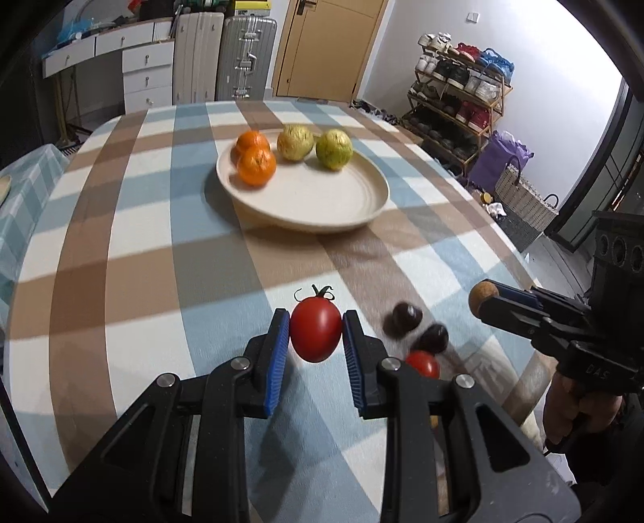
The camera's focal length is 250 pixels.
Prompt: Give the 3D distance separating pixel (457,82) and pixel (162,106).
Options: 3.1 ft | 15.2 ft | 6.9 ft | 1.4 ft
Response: 6.9 ft

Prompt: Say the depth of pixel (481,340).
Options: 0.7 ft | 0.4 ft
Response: 0.7 ft

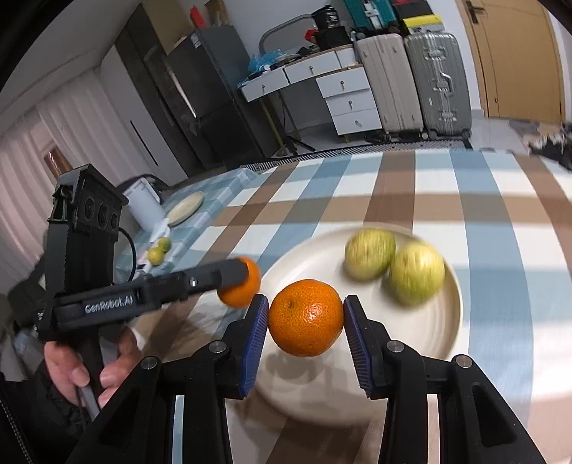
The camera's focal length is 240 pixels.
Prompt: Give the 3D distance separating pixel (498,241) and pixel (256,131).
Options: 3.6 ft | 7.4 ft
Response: 7.4 ft

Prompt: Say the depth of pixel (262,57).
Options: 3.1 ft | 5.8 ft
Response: 5.8 ft

